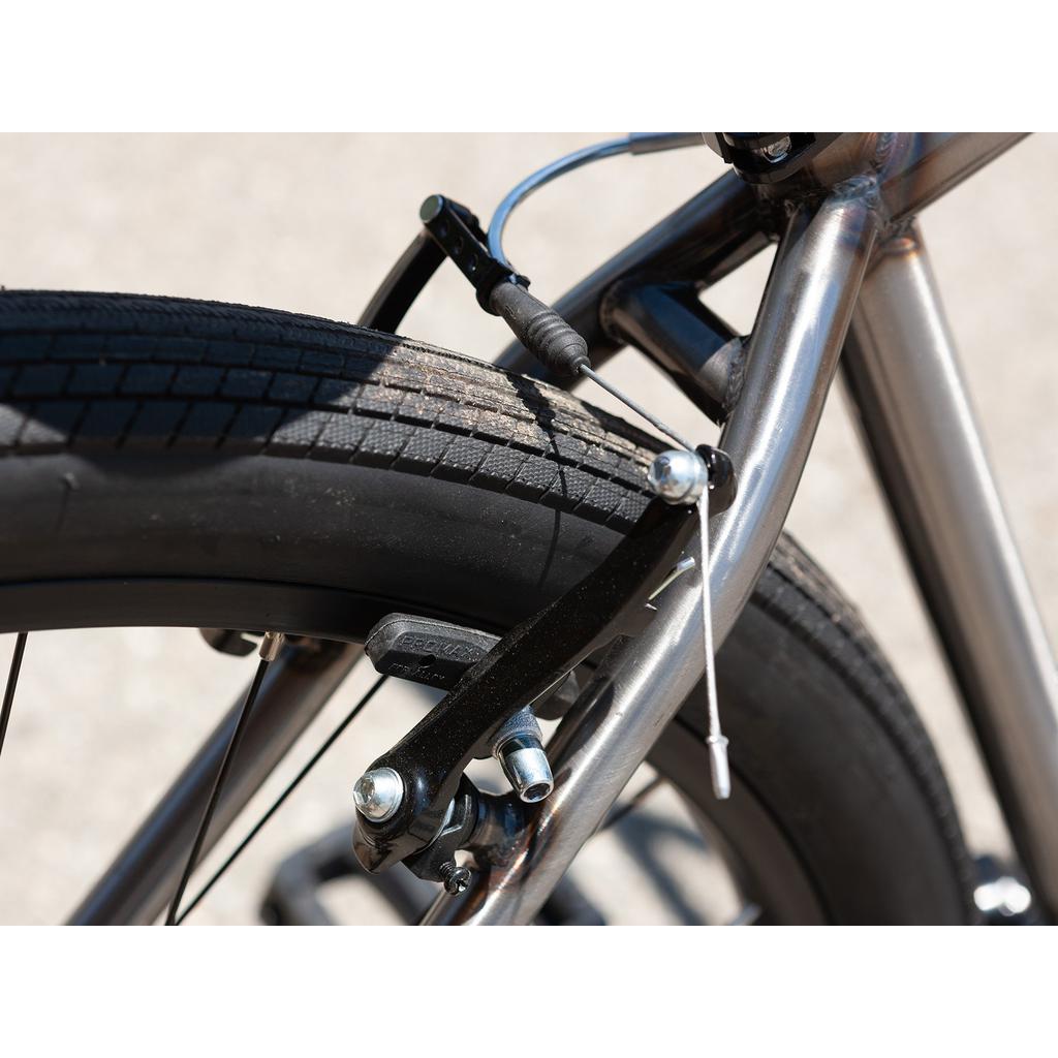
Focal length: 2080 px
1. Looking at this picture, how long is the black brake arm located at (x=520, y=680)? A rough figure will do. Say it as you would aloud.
Ninety-nine millimetres.
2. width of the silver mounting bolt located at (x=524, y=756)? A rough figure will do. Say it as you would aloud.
Ten millimetres.
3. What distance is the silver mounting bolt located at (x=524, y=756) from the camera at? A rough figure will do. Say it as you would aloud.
Four hundred forty millimetres.
